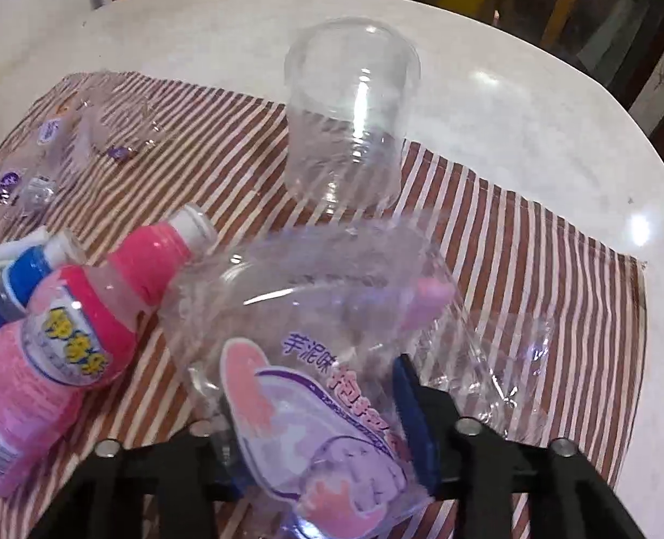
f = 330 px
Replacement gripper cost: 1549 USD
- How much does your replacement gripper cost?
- The replacement gripper costs 1549 USD.
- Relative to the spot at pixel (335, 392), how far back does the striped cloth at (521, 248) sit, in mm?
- 77 mm
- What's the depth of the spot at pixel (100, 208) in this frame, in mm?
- 162 mm
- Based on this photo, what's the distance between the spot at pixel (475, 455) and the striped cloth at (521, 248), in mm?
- 128 mm
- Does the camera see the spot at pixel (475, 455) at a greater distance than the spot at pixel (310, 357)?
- No
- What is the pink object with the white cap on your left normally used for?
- It is normally used for holding a liquid.
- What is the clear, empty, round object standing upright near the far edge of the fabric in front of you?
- A clear plastic cup
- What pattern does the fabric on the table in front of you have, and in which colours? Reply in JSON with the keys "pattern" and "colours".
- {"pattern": "stripes", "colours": ["brown", "white"]}
